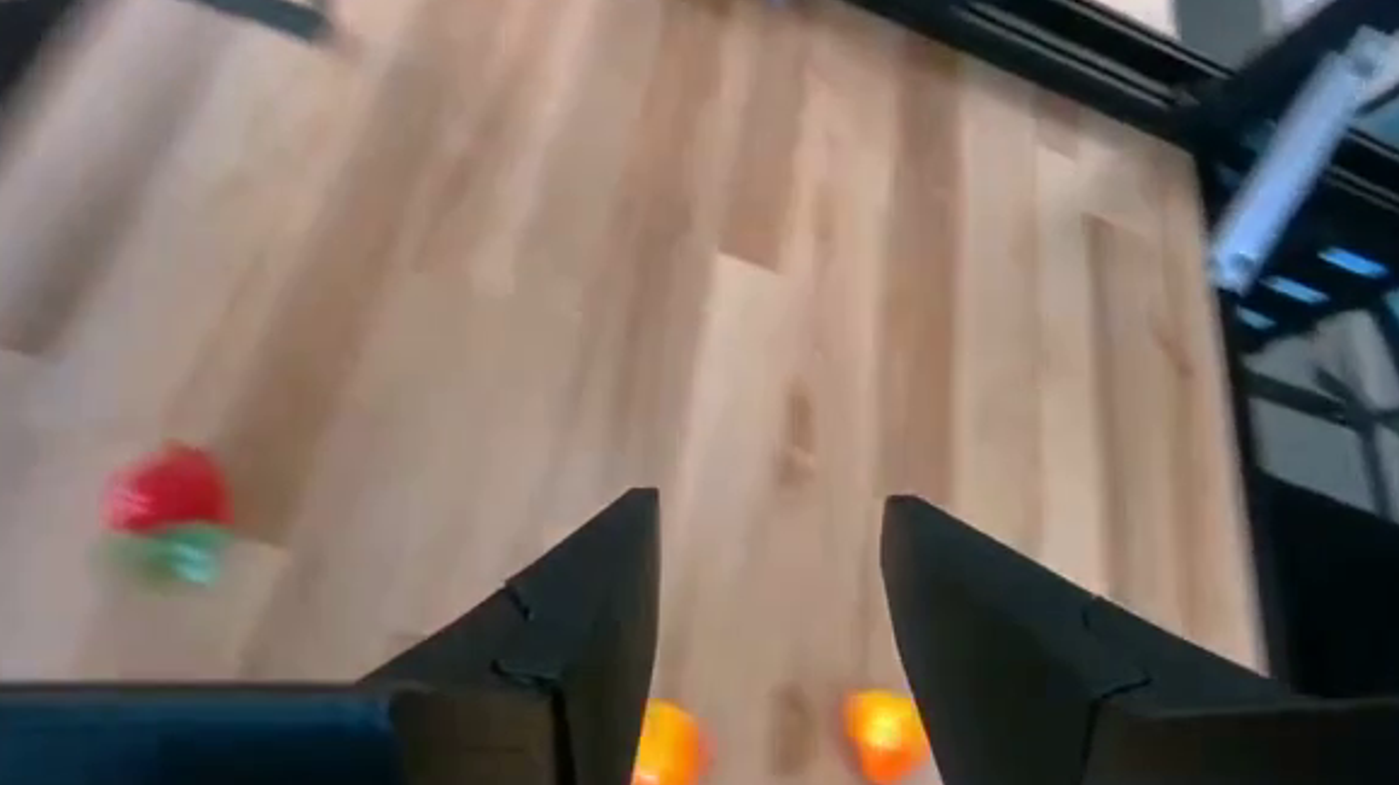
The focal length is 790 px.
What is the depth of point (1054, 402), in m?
0.409
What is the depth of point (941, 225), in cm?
42.6
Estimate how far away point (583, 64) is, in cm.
38.2
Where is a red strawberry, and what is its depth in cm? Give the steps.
Location: (170, 491)
Edge pixels: (161, 454), (168, 526)
Size in the image = sqrt((168 - 161)**2 + (526 - 454)**2) = 72 px
Physical size ~ 2.3 cm
Distance from the camera = focal length * physical size / size in the image = 790 * 2.3 / 72 = 25.2 cm
